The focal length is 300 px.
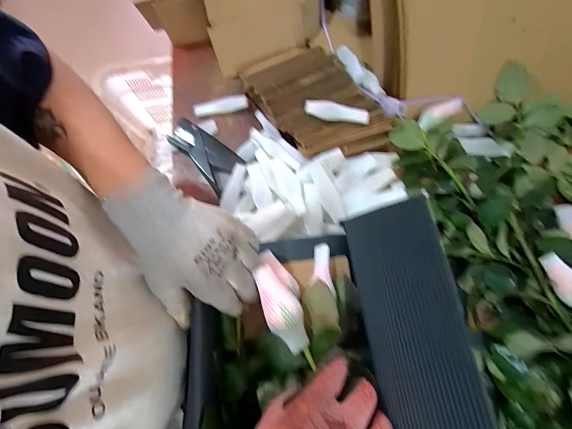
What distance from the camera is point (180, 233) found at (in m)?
0.248

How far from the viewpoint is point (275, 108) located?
0.445 meters

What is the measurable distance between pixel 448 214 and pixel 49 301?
1.394 ft

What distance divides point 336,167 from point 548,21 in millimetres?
1064

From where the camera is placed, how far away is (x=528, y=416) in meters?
0.359

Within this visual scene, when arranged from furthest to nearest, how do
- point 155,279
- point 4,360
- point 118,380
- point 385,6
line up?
1. point 385,6
2. point 155,279
3. point 118,380
4. point 4,360

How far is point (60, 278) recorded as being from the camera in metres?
0.185

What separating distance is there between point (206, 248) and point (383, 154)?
0.310m

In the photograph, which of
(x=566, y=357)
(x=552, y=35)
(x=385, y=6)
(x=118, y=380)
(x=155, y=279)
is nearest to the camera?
(x=118, y=380)

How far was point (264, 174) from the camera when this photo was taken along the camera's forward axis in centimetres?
44.8

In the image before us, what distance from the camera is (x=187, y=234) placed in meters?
0.250

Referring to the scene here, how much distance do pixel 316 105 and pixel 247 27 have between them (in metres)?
0.239

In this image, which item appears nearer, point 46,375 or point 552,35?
point 46,375

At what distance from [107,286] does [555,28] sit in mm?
1398

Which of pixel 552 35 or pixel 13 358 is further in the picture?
pixel 552 35

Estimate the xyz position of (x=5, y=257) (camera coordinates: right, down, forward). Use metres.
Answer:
(-0.146, 0.023, 0.156)

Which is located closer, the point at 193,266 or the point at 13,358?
the point at 13,358

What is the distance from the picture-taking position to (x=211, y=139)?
49.4cm

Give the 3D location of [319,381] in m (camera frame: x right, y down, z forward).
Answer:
(0.024, 0.122, 0.219)

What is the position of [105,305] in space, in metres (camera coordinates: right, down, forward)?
(-0.133, 0.067, 0.221)

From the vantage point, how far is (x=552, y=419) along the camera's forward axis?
1.188 ft

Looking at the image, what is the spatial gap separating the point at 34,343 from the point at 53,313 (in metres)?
0.018

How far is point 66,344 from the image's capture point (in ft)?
0.610
